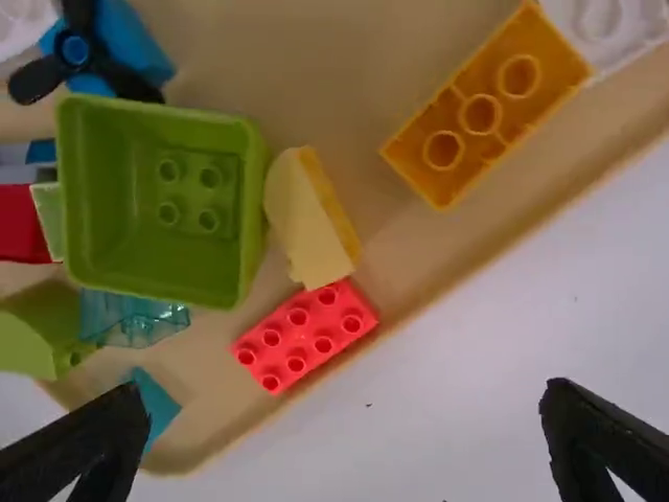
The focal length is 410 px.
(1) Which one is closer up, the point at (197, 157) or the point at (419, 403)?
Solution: point at (197, 157)
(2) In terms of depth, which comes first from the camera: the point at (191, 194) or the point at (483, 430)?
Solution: point at (191, 194)
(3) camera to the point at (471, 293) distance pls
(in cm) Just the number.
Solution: 17.8
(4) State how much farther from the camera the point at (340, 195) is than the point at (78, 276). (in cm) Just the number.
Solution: 2.8
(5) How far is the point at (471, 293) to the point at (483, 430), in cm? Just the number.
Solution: 7.3
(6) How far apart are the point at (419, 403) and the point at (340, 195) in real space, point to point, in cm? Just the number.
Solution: 10.8
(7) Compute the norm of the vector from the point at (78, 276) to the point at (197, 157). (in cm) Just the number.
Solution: 6.0
